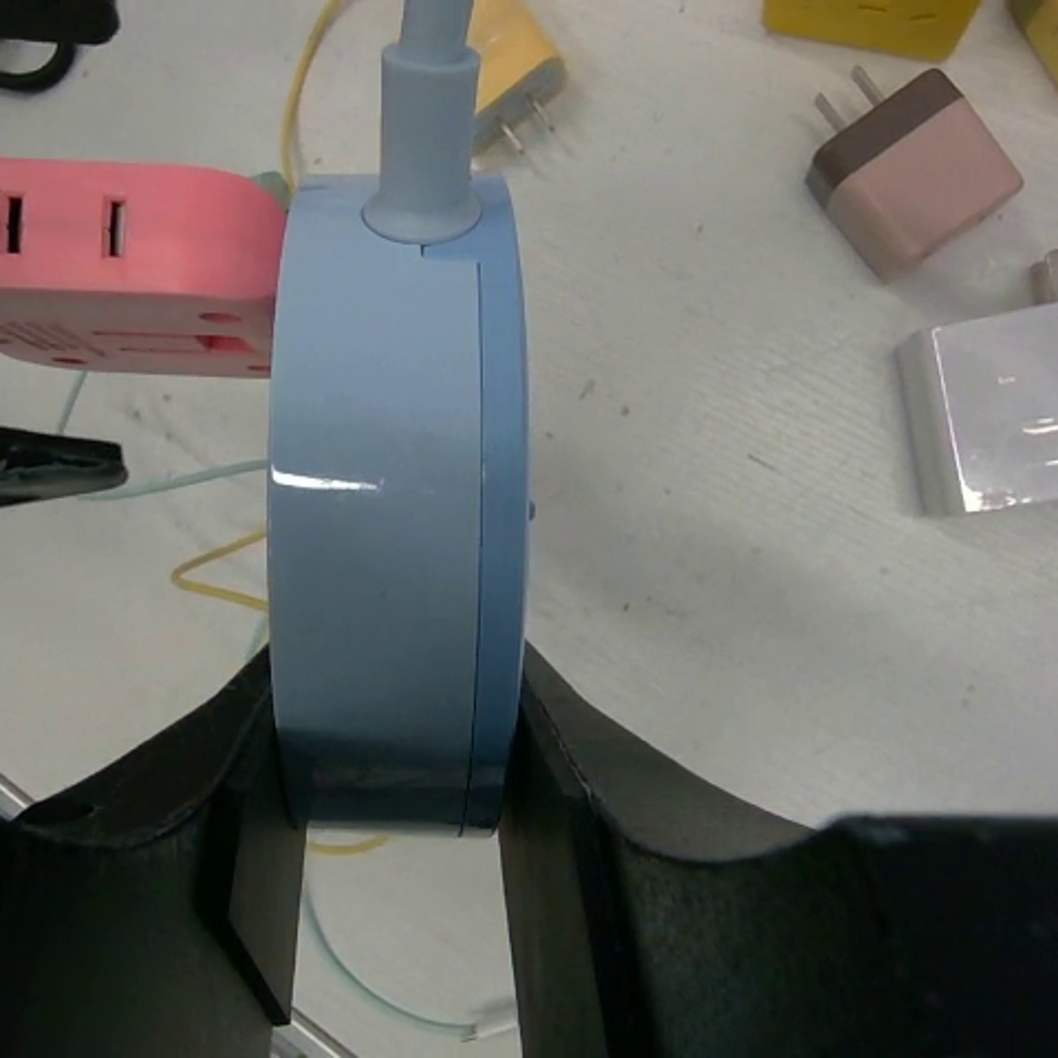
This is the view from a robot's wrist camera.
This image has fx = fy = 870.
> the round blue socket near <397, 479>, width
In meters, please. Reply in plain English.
In reality, the round blue socket near <397, 479> is 0.027 meters wide.
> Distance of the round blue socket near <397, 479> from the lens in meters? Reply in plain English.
The camera sees the round blue socket near <397, 479> at a depth of 0.090 meters.
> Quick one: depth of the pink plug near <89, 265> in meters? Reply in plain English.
The camera sees the pink plug near <89, 265> at a depth of 0.106 meters.
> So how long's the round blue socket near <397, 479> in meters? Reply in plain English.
The estimated length of the round blue socket near <397, 479> is 0.070 meters.
